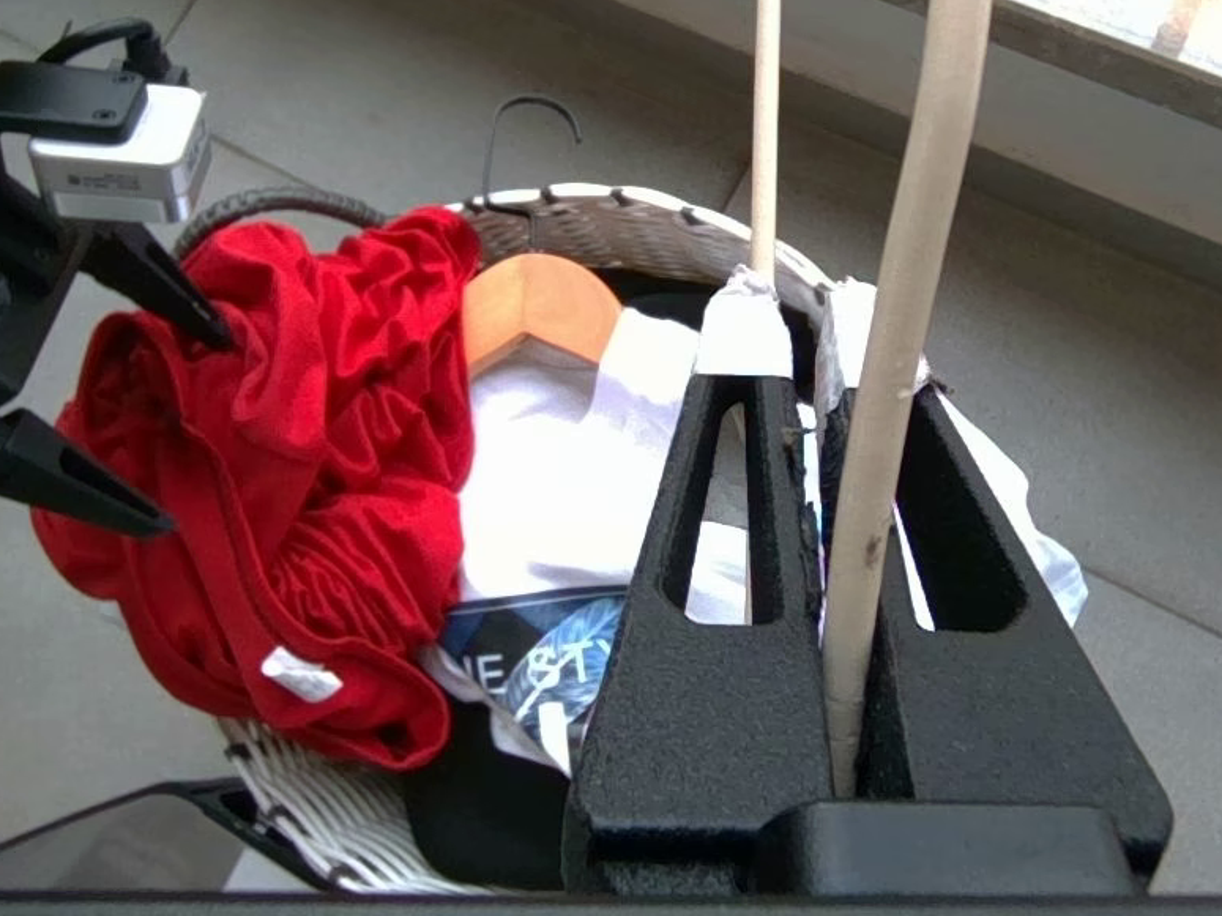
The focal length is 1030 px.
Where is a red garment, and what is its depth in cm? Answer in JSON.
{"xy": [292, 437], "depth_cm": 39.1}
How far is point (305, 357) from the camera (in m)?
0.412
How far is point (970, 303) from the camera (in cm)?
79.6
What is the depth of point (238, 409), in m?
0.392
